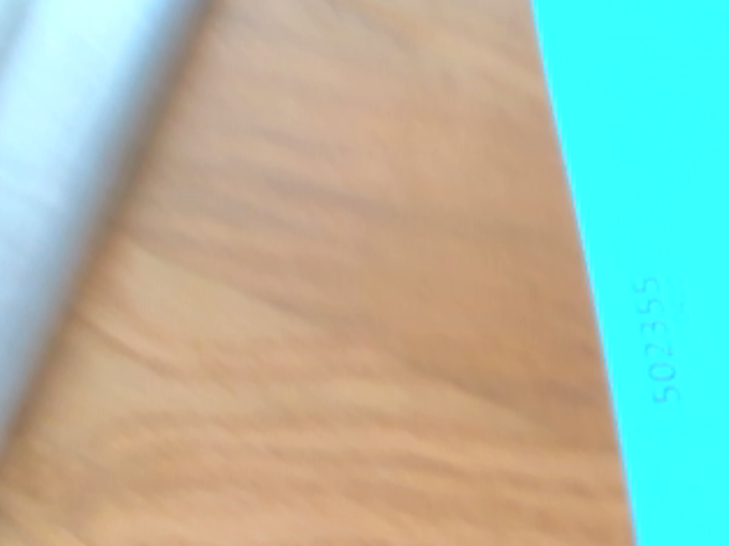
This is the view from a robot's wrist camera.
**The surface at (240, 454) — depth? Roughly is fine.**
It's 24 cm away.

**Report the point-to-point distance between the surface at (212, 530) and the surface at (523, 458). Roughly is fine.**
I get 5 cm.

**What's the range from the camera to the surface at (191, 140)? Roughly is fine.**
Maybe 25 cm.

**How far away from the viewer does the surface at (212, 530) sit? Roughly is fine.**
24 cm or so.

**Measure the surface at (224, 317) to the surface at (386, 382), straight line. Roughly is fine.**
They're about 3 cm apart.

